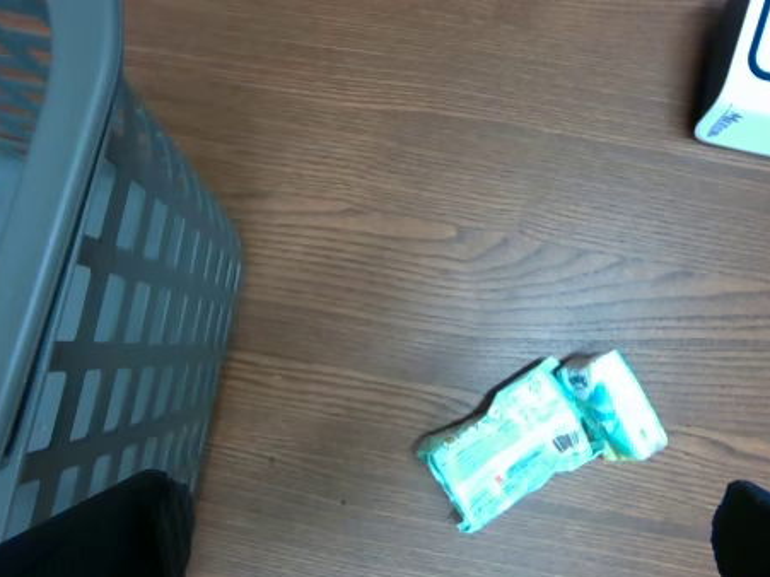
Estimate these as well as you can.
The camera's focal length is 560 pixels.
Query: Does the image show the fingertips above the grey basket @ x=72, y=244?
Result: No.
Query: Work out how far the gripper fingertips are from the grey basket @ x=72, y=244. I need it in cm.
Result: About 13.2 centimeters.
